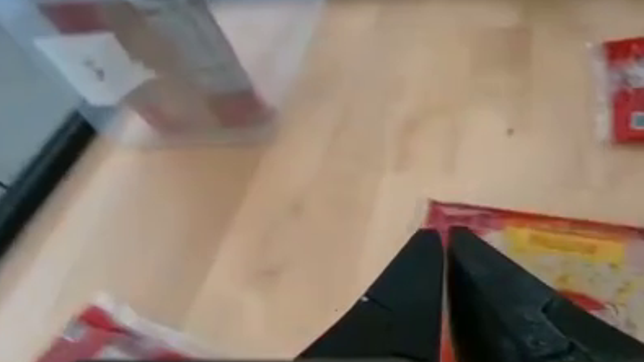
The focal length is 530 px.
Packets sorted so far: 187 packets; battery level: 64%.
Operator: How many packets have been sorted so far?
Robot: So far, 187 packets have been sorted.
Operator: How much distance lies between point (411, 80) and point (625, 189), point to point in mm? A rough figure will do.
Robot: 179
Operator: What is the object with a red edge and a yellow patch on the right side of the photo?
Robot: It is a flat, shiny packet, partly hidden by the black gripper.
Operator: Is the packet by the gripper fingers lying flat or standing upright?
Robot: lying flat
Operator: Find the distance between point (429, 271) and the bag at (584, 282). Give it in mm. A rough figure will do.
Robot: 212
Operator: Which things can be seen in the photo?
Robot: red packets, a clear container or bag, a wooden surface, black gripper fingers
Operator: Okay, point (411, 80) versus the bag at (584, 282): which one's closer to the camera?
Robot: bag at (584, 282)
